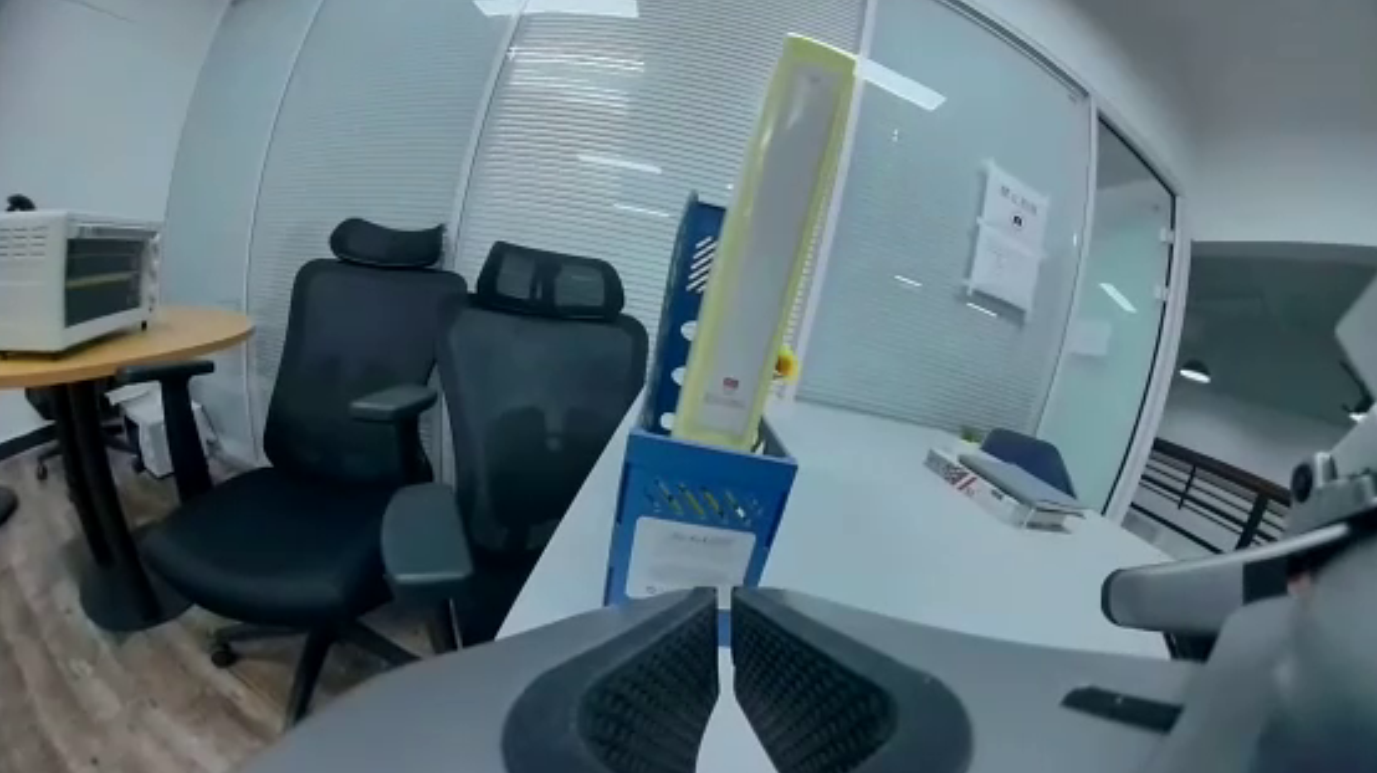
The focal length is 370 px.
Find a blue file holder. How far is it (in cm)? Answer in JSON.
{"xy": [714, 495], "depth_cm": 18.4}
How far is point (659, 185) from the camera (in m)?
0.95
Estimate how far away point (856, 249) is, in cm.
105.4
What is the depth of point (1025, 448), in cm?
107.9
